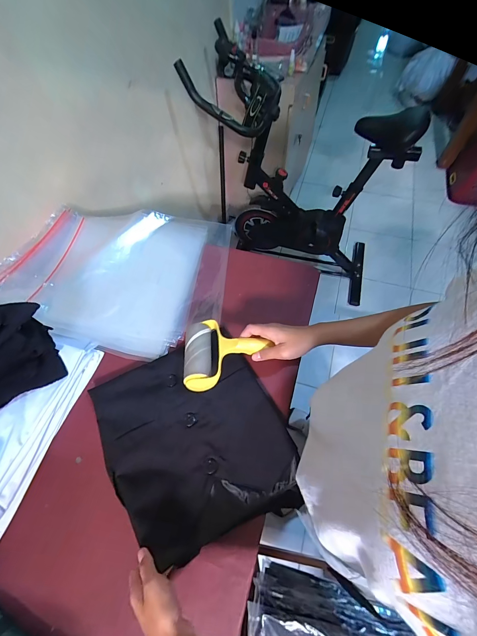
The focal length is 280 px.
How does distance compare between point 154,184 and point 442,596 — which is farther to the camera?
point 154,184

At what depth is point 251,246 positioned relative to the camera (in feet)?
5.731

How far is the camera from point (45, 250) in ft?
2.118

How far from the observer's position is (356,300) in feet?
5.322

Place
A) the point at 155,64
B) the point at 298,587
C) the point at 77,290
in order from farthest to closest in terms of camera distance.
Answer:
1. the point at 155,64
2. the point at 77,290
3. the point at 298,587

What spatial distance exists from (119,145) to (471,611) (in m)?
1.231

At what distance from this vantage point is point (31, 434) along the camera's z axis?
17.25 inches

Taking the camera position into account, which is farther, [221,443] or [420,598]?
[221,443]

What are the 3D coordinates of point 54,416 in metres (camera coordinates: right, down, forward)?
(-0.305, 0.164, 0.469)

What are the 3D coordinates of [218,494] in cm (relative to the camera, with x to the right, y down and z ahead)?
(-2.9, 25.9, 41.7)

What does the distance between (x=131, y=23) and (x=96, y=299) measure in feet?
2.748

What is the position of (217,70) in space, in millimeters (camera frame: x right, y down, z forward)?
(-101, -1157, 1328)

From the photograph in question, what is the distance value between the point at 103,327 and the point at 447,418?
55.1 cm

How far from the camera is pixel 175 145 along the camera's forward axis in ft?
3.558

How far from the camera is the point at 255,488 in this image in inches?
16.63

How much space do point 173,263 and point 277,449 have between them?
43.5 centimetres

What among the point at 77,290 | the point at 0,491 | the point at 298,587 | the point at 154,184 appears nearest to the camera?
the point at 0,491

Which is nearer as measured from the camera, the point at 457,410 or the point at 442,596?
the point at 442,596

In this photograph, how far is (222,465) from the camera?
1.438 ft

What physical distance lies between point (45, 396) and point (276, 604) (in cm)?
48.4

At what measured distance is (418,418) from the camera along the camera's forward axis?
0.199 m

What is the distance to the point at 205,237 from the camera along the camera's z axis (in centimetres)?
67.3

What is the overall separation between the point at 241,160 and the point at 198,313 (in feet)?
3.512
